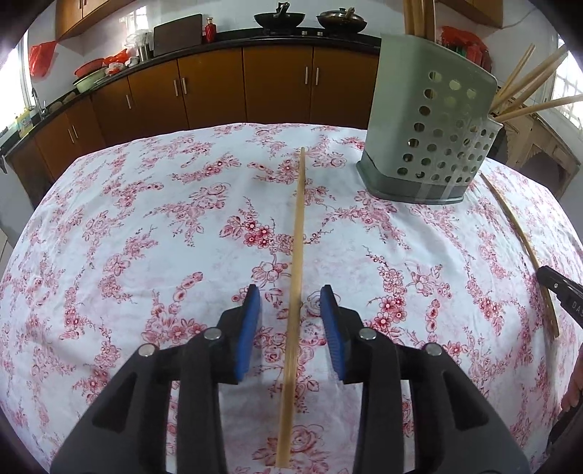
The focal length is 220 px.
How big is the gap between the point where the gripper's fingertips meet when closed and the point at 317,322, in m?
0.023

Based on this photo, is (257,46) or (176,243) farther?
(257,46)

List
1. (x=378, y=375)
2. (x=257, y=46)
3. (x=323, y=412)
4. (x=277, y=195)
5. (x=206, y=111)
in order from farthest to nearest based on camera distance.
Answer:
1. (x=206, y=111)
2. (x=257, y=46)
3. (x=277, y=195)
4. (x=323, y=412)
5. (x=378, y=375)

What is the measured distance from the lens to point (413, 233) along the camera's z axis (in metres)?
0.164

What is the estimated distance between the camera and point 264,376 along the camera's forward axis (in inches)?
3.92

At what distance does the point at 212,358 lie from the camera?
6.4 cm

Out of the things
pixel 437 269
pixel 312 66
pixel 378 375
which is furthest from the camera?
pixel 312 66

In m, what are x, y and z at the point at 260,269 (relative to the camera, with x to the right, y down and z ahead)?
(-0.019, 0.020, 0.141)

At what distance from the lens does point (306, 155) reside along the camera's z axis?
23.0 centimetres

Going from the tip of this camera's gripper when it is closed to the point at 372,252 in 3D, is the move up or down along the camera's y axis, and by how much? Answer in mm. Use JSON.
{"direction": "up", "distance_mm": 24}

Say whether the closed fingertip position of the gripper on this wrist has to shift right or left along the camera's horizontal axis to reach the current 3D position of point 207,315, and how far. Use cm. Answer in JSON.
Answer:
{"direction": "left", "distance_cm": 4.9}

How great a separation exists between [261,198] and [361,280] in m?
0.103

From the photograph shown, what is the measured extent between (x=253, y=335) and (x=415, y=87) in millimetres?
178

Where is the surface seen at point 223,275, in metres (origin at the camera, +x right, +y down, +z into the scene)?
(-0.043, 0.024, 0.138)

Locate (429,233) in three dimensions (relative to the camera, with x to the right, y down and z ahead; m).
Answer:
(0.118, -0.004, 0.164)

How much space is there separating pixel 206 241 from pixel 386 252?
5.11 inches

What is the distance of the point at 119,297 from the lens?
0.120 meters

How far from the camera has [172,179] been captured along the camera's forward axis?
20.3cm

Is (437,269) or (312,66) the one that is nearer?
(437,269)

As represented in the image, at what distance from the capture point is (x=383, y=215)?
17.4cm

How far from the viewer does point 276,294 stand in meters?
0.130

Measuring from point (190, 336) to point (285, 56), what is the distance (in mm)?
1296

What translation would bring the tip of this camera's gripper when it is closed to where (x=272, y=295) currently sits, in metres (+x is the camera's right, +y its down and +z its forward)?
(-0.011, -0.001, 0.000)

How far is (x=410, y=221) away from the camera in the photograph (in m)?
0.172

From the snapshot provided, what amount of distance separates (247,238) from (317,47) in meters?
1.245

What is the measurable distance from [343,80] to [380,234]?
125.2 centimetres
